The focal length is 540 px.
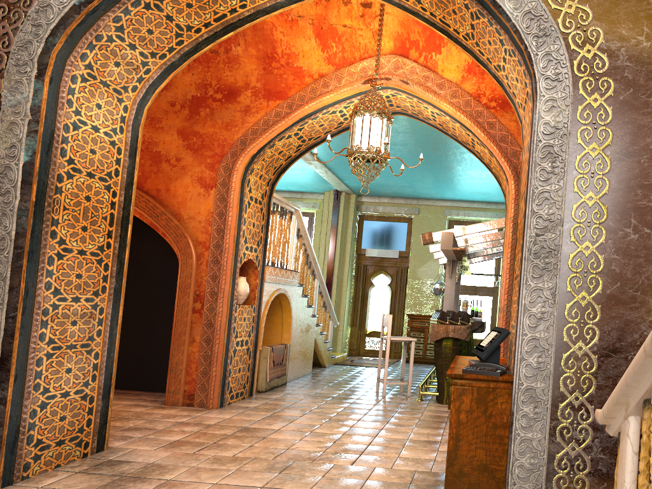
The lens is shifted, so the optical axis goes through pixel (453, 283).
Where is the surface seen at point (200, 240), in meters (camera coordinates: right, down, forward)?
(-3.39, -0.57, 7.15)

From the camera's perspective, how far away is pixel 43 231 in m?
4.06

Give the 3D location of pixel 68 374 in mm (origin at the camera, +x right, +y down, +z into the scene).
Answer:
(-3155, 740, 4424)

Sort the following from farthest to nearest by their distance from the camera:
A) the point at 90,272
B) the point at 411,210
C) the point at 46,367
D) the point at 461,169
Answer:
the point at 411,210, the point at 461,169, the point at 90,272, the point at 46,367

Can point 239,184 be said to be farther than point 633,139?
Yes

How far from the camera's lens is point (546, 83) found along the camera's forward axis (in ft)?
12.1

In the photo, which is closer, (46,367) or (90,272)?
(46,367)

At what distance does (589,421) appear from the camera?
3.67 metres

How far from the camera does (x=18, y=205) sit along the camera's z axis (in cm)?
393

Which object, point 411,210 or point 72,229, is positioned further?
point 411,210

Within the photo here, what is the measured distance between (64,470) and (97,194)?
2265 mm

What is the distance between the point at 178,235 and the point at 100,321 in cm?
261

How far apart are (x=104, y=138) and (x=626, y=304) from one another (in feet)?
14.8

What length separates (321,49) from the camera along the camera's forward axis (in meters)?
7.00

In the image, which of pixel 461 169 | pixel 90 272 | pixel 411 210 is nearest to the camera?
pixel 90 272

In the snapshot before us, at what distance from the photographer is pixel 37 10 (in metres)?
3.90

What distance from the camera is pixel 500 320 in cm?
690

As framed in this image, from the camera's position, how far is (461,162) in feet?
35.8

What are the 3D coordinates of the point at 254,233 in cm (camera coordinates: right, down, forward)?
(-290, -71, 775)

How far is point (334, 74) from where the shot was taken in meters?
7.07

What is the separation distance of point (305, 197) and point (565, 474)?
42.3ft

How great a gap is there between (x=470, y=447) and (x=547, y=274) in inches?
51.7

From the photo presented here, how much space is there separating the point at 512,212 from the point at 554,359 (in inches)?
141
